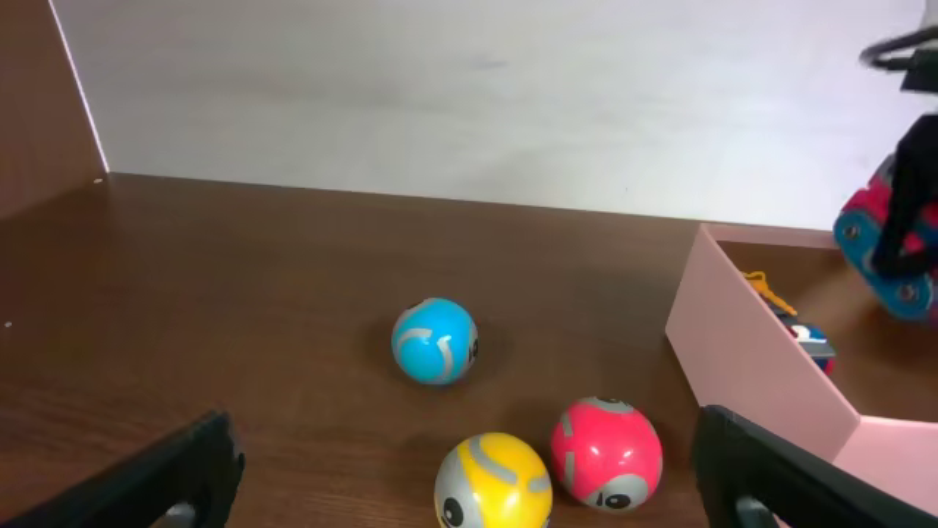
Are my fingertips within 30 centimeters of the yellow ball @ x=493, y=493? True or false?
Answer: true
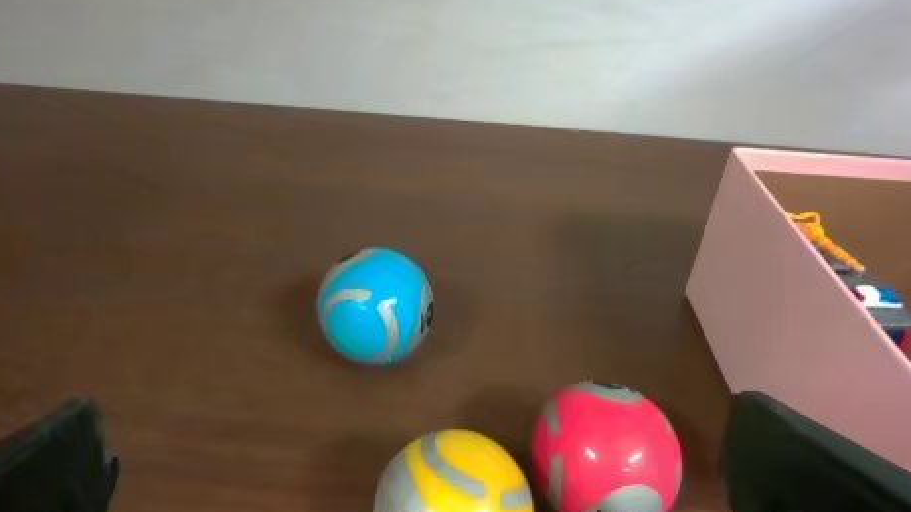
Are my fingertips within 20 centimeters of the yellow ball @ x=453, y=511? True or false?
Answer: true
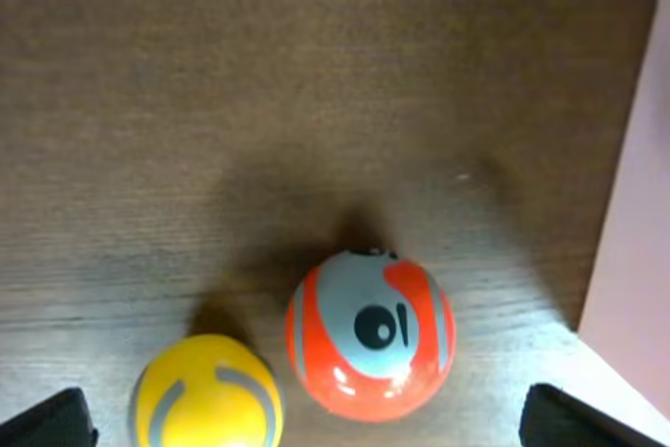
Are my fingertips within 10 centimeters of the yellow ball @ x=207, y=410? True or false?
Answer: true
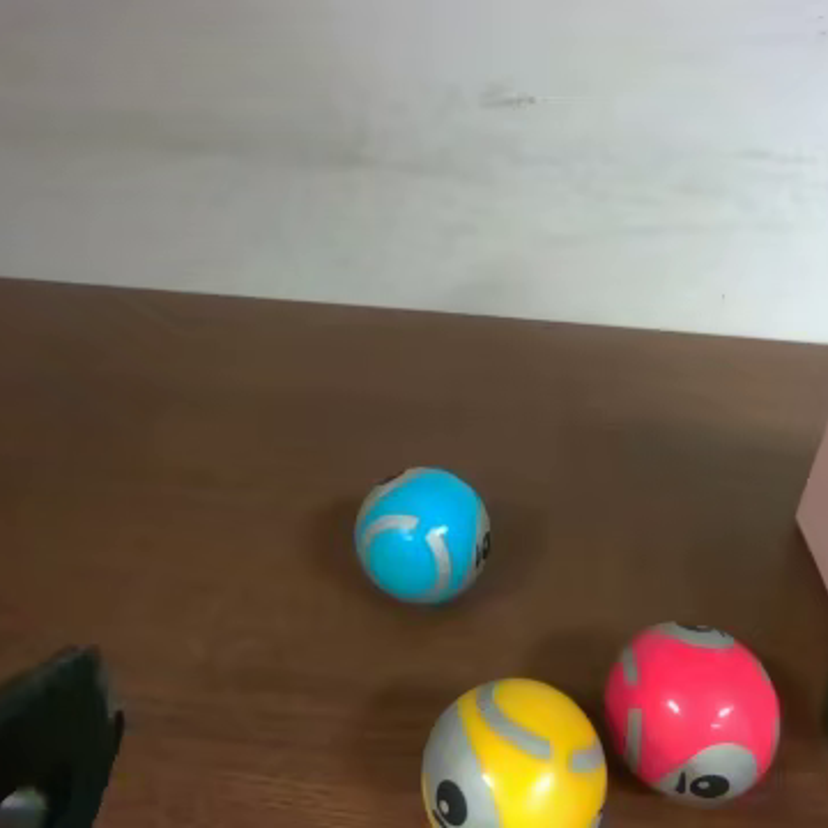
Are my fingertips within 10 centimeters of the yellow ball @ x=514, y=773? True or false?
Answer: false
